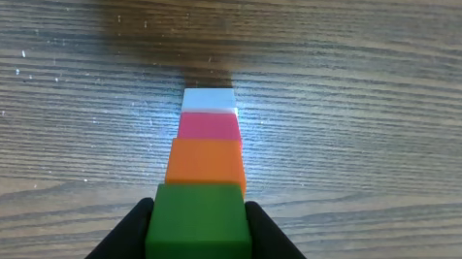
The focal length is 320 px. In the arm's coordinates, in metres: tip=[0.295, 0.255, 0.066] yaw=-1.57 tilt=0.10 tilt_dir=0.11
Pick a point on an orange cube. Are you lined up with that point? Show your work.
Orange cube: pixel (205, 159)
Spot straight below the gripper: (199, 216)
Offset right in the image: about 0.001 m
Offset up in the image: about 0.012 m
Image right, in the arm's axes = (cos(yaw), sin(yaw)) = (cos(-1.57), sin(-1.57)) = (0.001, -1.000)
Image up, in the arm's axes = (-sin(yaw), cos(yaw)) = (1.000, 0.001)
Move = offset right * image right + offset up * image up = 0.001 * (0.001, -1.000) + 0.012 * (1.000, 0.001) = (0.012, -0.001) m
New position = tip + move = (0.295, 0.255) + (0.012, -0.001) = (0.307, 0.254) m
Distance to move = sqrt(0.012^2 + (-0.001)^2) = 0.012 m
Lined up (within 0.02 m)? 0.012 < 0.02, so yes
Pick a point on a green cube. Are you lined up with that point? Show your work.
Green cube: pixel (198, 240)
Spot straight below the gripper: (199, 216)
Offset right in the image: about 0.000 m
Offset up in the image: about 0.009 m (measured in the arm's xy plane; from this camera angle, the point appears below the landing spot)
Image right, in the arm's axes = (cos(yaw), sin(yaw)) = (cos(-1.57), sin(-1.57)) = (0.001, -1.000)
Image up, in the arm's axes = (-sin(yaw), cos(yaw)) = (1.000, 0.001)
Move = offset right * image right + offset up * image up = 0.000 * (0.001, -1.000) + 0.009 * (1.000, 0.001) = (0.009, 0.000) m
New position = tip + move = (0.295, 0.255) + (0.009, 0.000) = (0.304, 0.255) m
Distance to move = sqrt(0.009^2 + 0.000^2) = 0.009 m
Lined up (within 0.02 m)? 0.009 < 0.02, so yes
